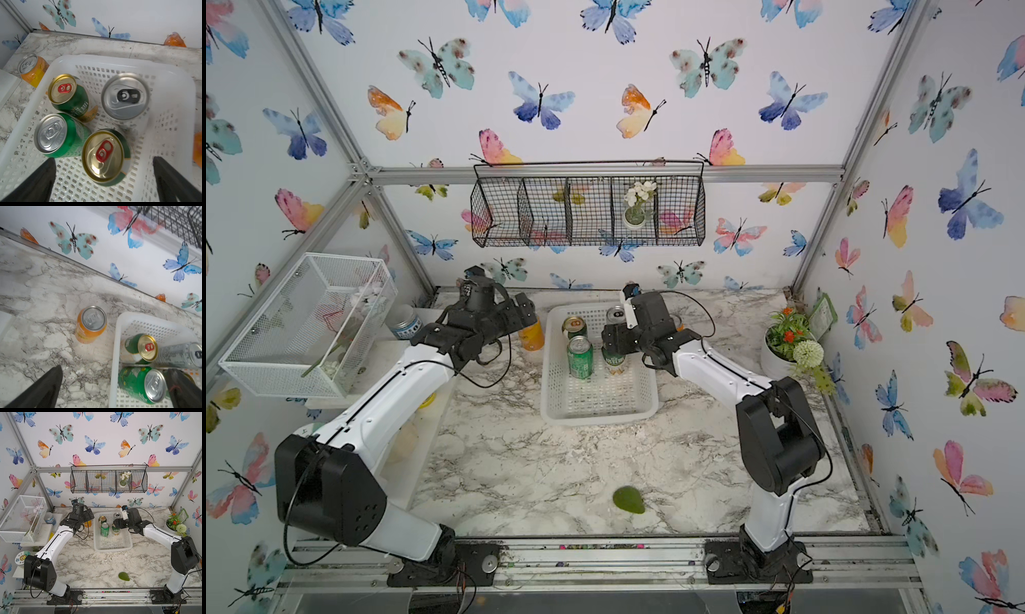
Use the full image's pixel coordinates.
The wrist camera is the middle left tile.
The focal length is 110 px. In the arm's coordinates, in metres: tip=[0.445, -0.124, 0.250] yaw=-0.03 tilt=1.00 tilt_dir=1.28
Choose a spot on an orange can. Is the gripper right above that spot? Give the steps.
Orange can: pixel (91, 325)
Spot straight below the gripper: (79, 372)
Gap right in the picture ≈ 0.000 m
Gap up in the picture ≈ 0.080 m
Picture right, in the arm's axes = (cos(yaw), sin(yaw)) = (cos(-0.03), sin(-0.03)) = (1.000, -0.030)
Picture up, in the arm's axes = (-sin(yaw), cos(yaw)) = (0.030, 1.000)
Move = gap right × picture right + gap up × picture up = 0.000 × (1.000, -0.030) + 0.080 × (0.030, 1.000) = (0.002, 0.080) m
New position = tip + move = (0.445, -0.124) + (0.002, 0.080) = (0.447, -0.044) m
Length of the move = √(0.002² + 0.080²) = 0.080 m
Lined up (within 0.02 m)? 0.080 ≥ 0.02, so no
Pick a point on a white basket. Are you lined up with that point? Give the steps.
White basket: pixel (116, 346)
Spot straight below the gripper: (79, 372)
Gap right in the picture ≈ 0.057 m
Gap up in the picture ≈ 0.047 m
Picture right, in the arm's axes = (cos(yaw), sin(yaw)) = (cos(-0.03), sin(-0.03)) = (1.000, -0.030)
Picture up, in the arm's axes = (-sin(yaw), cos(yaw)) = (0.030, 1.000)
Move = gap right × picture right + gap up × picture up = 0.057 × (1.000, -0.030) + 0.047 × (0.030, 1.000) = (0.058, 0.045) m
New position = tip + move = (0.445, -0.124) + (0.058, 0.045) = (0.503, -0.079) m
Length of the move = √(0.058² + 0.045²) = 0.073 m
Lined up (within 0.02 m)? 0.073 ≥ 0.02, so no
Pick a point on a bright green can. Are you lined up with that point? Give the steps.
Bright green can: pixel (141, 384)
Spot straight below the gripper: (79, 372)
Gap right in the picture ≈ 0.107 m
Gap up in the picture ≈ -0.020 m
Picture right, in the arm's axes = (cos(yaw), sin(yaw)) = (cos(-0.03), sin(-0.03)) = (1.000, -0.030)
Picture up, in the arm's axes = (-sin(yaw), cos(yaw)) = (0.030, 1.000)
Move = gap right × picture right + gap up × picture up = 0.107 × (1.000, -0.030) + (-0.020) × (0.030, 1.000) = (0.106, -0.023) m
New position = tip + move = (0.445, -0.124) + (0.106, -0.023) = (0.551, -0.147) m
Length of the move = √(0.106² + (-0.023)²) = 0.108 m
Lined up (within 0.02 m)? 0.108 ≥ 0.02, so no
